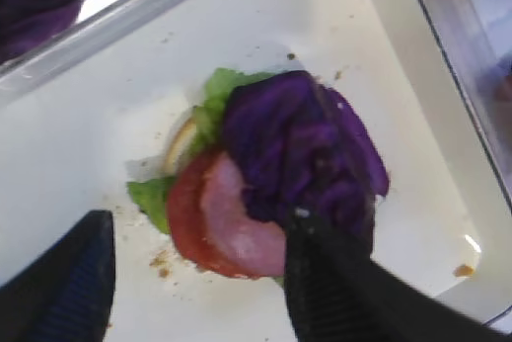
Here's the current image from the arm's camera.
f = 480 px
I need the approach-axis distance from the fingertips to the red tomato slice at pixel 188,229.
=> approx. 7.8 cm
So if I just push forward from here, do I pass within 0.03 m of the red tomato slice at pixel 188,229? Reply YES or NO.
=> NO
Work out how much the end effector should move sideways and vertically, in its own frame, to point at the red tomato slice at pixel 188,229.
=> left 0.4 cm; down 4.6 cm
